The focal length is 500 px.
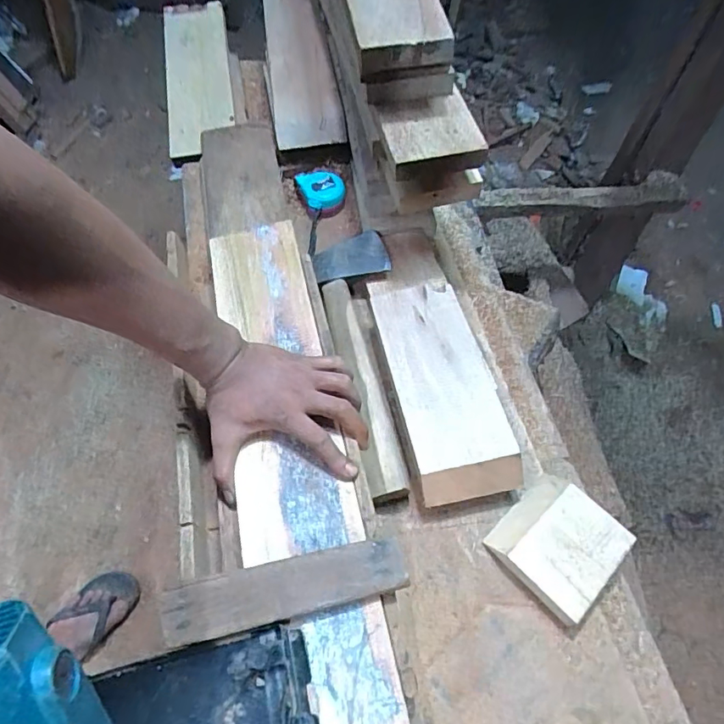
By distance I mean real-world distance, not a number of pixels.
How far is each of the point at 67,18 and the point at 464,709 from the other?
2.615 metres

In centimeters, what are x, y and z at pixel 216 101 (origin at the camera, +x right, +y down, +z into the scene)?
(-24.5, -44.0, 84.7)

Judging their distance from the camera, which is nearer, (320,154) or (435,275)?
(435,275)

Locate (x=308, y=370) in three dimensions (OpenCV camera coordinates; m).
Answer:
(-0.052, 0.008, 0.488)

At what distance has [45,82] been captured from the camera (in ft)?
6.808

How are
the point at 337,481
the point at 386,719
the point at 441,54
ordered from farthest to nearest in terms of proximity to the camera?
the point at 441,54 > the point at 337,481 > the point at 386,719

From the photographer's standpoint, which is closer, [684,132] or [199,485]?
[199,485]

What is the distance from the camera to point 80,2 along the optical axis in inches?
79.24

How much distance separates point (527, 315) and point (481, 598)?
19.60 inches

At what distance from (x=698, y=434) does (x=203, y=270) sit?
59.56 inches

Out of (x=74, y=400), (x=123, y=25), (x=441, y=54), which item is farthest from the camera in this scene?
(x=123, y=25)

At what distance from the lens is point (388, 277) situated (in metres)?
0.672

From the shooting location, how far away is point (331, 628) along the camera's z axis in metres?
0.393

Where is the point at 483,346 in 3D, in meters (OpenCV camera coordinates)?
(0.158, -0.020, 0.650)

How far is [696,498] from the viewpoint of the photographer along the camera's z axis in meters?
1.407

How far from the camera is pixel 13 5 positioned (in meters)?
2.103

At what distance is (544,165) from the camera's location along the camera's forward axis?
6.658ft

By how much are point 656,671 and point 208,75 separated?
103.4 cm

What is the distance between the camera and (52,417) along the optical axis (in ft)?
4.210

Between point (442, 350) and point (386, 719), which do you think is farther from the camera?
point (442, 350)

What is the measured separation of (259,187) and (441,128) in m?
0.268

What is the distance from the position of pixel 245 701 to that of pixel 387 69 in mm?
660

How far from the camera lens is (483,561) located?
1.655 feet
